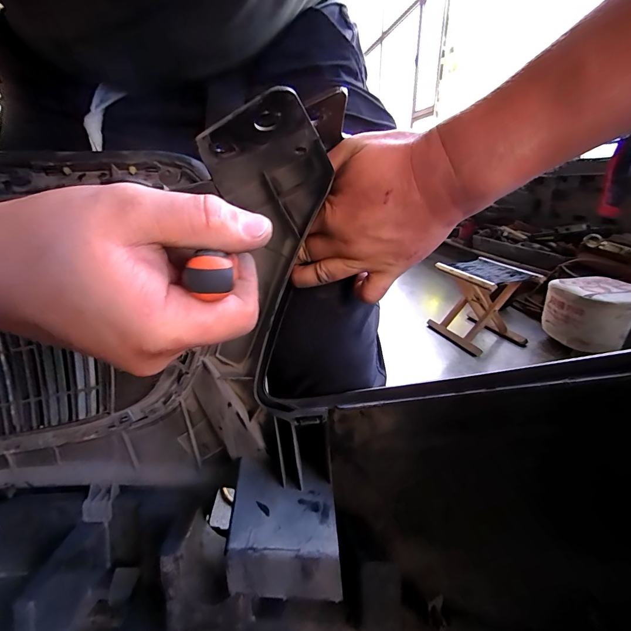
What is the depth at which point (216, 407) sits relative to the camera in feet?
1.22

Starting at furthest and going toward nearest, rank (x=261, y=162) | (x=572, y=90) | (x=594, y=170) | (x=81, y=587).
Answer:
1. (x=594, y=170)
2. (x=81, y=587)
3. (x=261, y=162)
4. (x=572, y=90)

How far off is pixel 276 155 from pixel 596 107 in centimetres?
18.7

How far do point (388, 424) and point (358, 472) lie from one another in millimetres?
72

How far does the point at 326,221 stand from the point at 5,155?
276 millimetres

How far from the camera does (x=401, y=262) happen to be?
0.26 m

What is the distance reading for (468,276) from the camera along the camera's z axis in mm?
1275

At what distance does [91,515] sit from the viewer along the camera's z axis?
0.41 m

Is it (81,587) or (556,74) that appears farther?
(81,587)

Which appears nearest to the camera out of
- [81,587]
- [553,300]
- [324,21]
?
[324,21]

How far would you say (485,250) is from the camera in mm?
2321

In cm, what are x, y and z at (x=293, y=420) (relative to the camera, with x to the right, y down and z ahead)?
(-2.2, 10.3, 32.2)

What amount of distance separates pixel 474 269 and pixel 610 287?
451 mm

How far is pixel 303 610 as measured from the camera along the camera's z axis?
298 millimetres

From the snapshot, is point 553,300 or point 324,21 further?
point 553,300

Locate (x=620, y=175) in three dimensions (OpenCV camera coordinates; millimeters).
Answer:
(1590, -729, 1701)

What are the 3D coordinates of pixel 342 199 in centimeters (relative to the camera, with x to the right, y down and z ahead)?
(2.0, -8.6, 24.1)

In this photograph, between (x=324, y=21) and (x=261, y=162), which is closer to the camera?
(x=261, y=162)

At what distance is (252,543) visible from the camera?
0.829 ft

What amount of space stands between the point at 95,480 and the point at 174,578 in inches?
8.39

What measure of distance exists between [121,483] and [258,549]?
285 millimetres

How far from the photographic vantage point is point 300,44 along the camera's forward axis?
296mm

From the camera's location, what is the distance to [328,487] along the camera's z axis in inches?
11.84
